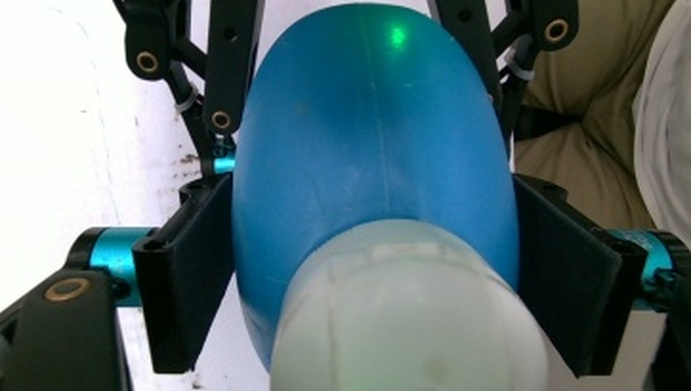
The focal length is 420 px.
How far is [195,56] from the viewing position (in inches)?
4.28

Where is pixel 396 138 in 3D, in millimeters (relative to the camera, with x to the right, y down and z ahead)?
(8, -9, 65)

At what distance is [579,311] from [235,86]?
0.298ft

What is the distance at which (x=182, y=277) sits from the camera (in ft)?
0.238

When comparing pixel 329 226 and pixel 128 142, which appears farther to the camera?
pixel 128 142

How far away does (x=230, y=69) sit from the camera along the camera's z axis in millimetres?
104

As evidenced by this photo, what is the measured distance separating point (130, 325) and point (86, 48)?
0.683 ft

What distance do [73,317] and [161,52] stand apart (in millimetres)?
67

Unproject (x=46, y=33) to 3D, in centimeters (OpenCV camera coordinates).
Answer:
(-21.3, -11.6, 28.4)

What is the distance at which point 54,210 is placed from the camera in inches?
11.88

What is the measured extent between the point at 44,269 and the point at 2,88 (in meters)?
0.137

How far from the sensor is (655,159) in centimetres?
41.0

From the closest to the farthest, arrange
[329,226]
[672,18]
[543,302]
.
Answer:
[329,226], [543,302], [672,18]

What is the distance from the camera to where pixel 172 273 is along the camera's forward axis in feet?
0.229

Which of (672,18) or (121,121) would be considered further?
(672,18)

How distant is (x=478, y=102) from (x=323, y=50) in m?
0.028

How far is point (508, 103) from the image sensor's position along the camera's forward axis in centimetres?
12.0

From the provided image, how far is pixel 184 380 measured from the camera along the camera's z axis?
1.061 feet

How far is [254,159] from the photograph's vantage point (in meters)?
0.071

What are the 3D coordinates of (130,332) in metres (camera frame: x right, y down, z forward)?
(-0.167, 0.107, 0.314)

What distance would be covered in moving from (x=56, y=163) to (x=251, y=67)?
0.877 ft

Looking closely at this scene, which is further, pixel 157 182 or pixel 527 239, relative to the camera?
pixel 157 182

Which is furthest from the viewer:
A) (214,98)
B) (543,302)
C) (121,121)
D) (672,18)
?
(672,18)
